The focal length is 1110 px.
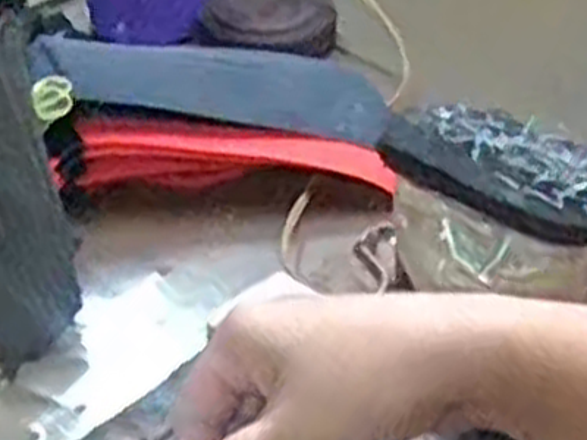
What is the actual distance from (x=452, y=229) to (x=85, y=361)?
0.647ft

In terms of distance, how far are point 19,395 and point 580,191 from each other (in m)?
0.272

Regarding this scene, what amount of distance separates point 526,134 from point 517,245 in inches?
1.74

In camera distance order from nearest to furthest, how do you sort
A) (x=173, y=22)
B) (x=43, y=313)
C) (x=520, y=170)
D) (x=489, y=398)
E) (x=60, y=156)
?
(x=489, y=398), (x=520, y=170), (x=43, y=313), (x=60, y=156), (x=173, y=22)

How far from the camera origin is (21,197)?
541mm

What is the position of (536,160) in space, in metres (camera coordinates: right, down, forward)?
(0.094, -0.023, 0.423)

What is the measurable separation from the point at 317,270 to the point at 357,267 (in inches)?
1.32

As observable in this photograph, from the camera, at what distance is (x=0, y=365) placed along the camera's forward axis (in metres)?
0.520

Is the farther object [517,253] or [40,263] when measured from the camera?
[40,263]

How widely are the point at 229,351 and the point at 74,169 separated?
26.1 centimetres

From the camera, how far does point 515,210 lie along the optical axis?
0.412 meters

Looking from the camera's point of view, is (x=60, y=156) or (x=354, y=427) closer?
(x=354, y=427)

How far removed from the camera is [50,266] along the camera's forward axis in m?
0.541

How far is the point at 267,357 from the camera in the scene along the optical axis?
361 mm

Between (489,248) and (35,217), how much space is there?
0.748 feet

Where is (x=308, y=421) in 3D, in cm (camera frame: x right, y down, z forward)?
(0.5, 6.4, 35.4)

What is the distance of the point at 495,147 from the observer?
0.433 m

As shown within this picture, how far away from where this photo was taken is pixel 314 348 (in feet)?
1.170

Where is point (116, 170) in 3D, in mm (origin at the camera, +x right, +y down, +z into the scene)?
(-95, -27, 603)

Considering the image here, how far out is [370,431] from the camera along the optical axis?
34.8cm

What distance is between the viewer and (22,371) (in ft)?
1.724

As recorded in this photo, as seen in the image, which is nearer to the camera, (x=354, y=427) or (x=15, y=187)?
(x=354, y=427)

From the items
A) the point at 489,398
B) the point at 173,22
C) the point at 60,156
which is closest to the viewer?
the point at 489,398
